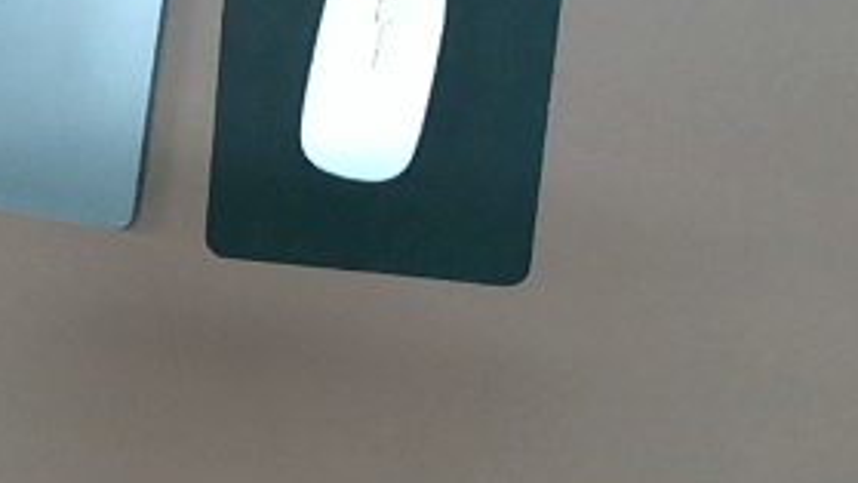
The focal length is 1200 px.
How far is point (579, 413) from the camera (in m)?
0.603
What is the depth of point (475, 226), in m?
0.592
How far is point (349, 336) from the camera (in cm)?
60.5
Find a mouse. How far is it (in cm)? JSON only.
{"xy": [373, 66], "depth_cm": 58.4}
